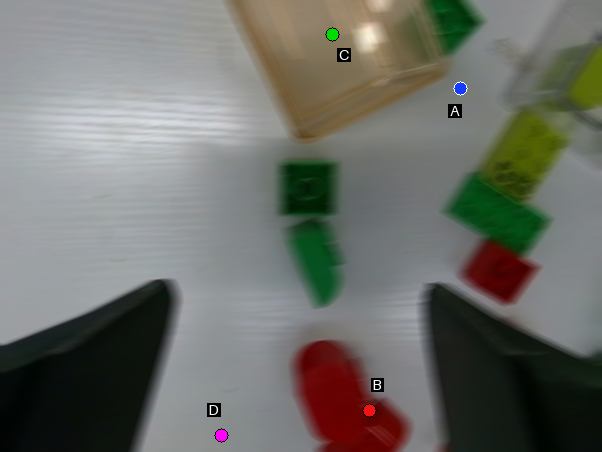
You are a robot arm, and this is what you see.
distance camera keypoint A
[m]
0.278 metres
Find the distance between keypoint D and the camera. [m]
0.321 metres
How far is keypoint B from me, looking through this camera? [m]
0.321 metres
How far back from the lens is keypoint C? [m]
0.264 metres
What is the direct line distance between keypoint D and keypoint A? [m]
0.289 metres
